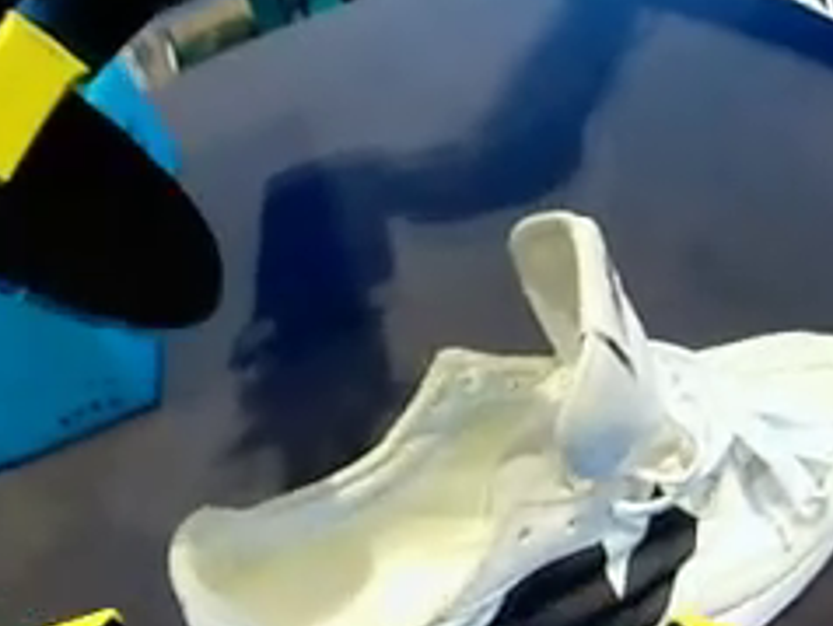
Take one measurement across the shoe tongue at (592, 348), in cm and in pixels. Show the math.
Physical size ~ 7.6 cm
Edge pixels: (561, 216), (623, 474)
Size in pixels = sqrt((623 - 561)**2 + (474 - 216)**2) = 265 px
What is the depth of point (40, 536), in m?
0.417
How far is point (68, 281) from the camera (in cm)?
15.4
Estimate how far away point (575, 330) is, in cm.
22.7
